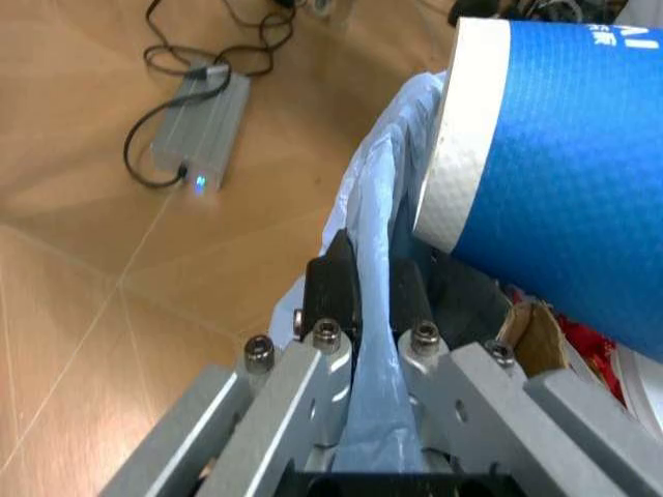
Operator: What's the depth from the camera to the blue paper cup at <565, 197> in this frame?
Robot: 3.3 in
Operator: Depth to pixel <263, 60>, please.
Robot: 36.2 in
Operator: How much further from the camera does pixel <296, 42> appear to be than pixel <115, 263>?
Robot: 18.4 in
